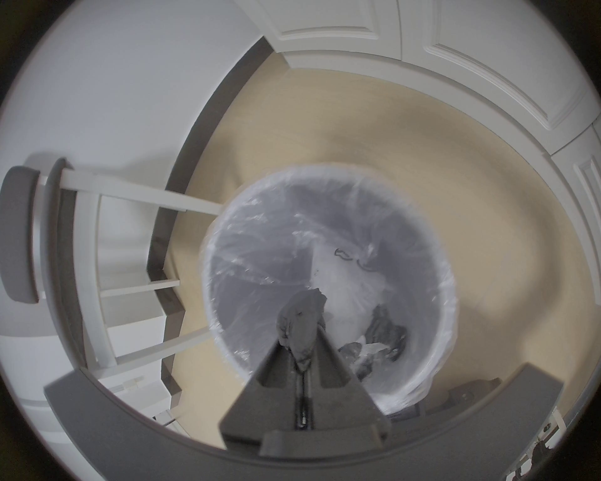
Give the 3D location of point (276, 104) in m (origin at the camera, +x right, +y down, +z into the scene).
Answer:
(-0.075, -0.448, 0.428)

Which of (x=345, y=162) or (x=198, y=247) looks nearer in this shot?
(x=345, y=162)

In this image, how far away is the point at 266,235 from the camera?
17.8 cm

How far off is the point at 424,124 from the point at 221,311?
52.8 centimetres

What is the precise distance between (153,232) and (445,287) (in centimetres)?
90.2

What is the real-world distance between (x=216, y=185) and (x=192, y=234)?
220 millimetres

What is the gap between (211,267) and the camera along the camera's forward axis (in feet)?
0.524

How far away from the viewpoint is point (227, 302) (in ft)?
0.562

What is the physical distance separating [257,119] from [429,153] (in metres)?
0.520

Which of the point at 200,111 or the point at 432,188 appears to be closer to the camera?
the point at 432,188

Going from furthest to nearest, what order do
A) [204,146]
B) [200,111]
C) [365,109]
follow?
[204,146], [200,111], [365,109]

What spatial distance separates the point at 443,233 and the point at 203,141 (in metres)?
0.851

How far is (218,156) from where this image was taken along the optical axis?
1.735ft

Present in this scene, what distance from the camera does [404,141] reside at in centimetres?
28.7

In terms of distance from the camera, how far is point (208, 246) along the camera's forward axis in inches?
6.04

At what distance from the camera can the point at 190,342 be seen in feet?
1.034

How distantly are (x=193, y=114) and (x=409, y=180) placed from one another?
75.1 centimetres

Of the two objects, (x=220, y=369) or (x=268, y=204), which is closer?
(x=268, y=204)

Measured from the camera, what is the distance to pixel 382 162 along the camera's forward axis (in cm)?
31.1

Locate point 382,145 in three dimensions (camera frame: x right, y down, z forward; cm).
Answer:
(18.7, -21.7, 30.9)

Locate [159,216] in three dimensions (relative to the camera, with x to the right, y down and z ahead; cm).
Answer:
(-61.4, -11.0, 56.3)

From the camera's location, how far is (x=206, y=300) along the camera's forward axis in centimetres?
16.0

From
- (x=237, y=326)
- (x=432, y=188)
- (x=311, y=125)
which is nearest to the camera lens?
(x=237, y=326)
